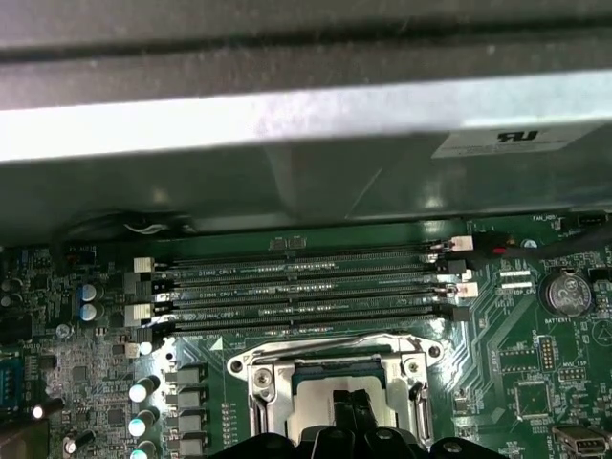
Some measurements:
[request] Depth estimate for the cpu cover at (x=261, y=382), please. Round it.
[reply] Somewhere near 17 centimeters.
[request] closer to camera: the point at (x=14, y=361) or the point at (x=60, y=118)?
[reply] the point at (x=60, y=118)
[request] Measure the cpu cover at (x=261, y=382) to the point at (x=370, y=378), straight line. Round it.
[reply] I get 5 centimeters.
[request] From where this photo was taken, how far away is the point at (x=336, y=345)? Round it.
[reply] I'd estimate 18 centimeters.
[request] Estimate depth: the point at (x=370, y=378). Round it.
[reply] 17 centimeters from the camera.
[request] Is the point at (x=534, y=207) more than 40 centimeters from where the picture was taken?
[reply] no
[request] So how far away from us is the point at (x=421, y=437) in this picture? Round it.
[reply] About 17 centimeters.
